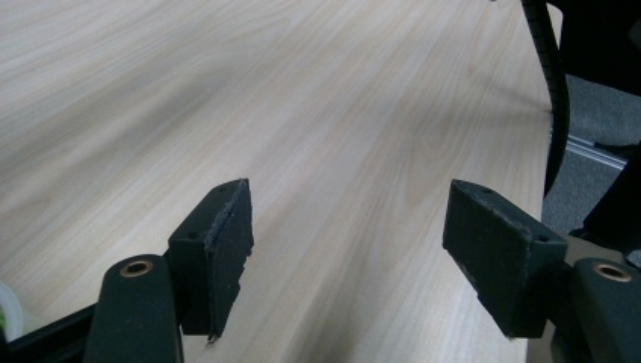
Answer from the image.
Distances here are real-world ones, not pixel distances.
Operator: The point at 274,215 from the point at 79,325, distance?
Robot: Roughly 11.5 cm in a straight line.
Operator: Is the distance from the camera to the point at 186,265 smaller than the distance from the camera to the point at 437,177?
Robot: Yes
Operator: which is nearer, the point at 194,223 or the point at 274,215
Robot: Pretty sure it's the point at 194,223.
